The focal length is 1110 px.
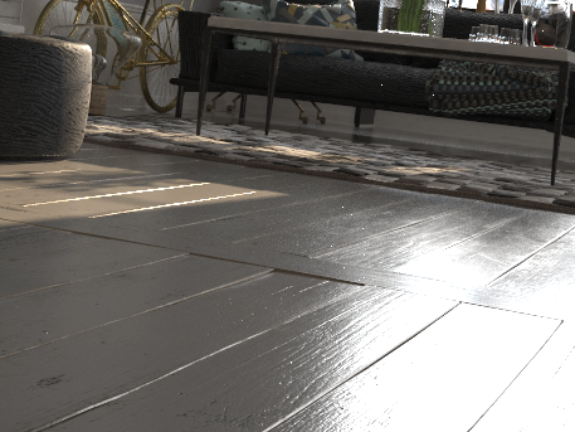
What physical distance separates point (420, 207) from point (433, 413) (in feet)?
6.12

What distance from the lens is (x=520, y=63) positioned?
451 centimetres

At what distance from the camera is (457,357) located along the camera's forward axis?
55.8 inches

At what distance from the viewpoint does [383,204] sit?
298 centimetres

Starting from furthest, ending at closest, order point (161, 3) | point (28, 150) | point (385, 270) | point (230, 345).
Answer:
point (161, 3) → point (28, 150) → point (385, 270) → point (230, 345)

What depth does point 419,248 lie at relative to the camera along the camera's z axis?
89.5 inches

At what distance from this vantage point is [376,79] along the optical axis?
5480 millimetres

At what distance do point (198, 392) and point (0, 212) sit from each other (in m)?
1.10

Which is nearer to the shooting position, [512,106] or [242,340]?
[242,340]

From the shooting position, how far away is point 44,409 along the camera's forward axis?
1053 millimetres

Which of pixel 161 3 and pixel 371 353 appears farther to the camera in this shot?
pixel 161 3

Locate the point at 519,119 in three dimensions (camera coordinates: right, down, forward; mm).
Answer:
(1101, -457, 5254)

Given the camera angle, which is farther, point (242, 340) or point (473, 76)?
point (473, 76)

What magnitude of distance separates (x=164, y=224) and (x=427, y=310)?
0.72 metres

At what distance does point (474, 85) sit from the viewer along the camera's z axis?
5267mm

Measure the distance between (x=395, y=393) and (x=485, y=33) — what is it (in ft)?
10.9

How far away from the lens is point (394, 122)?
24.6 feet

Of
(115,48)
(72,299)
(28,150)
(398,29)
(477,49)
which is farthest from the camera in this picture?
(115,48)

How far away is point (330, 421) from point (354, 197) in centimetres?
199

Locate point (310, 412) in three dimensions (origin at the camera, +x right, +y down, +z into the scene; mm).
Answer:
(23, 190, 1133)

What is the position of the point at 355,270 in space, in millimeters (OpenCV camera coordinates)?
(117, 91, 1941)

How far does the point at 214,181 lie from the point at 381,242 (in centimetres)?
90

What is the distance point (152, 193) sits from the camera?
2697 mm
